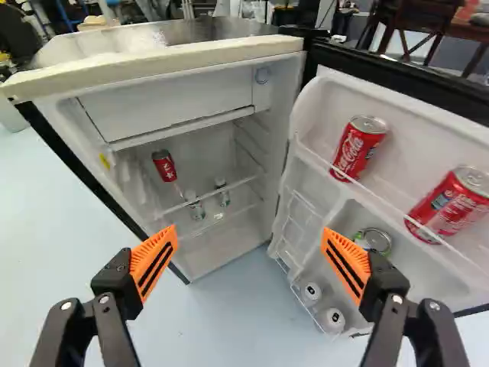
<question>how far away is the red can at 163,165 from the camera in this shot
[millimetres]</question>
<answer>581</answer>
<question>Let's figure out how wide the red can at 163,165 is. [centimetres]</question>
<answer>5.9</answer>
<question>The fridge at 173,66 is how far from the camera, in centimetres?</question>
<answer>25.7</answer>
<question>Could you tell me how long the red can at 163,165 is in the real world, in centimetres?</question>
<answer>10.9</answer>
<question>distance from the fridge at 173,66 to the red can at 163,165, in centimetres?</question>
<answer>37.9</answer>
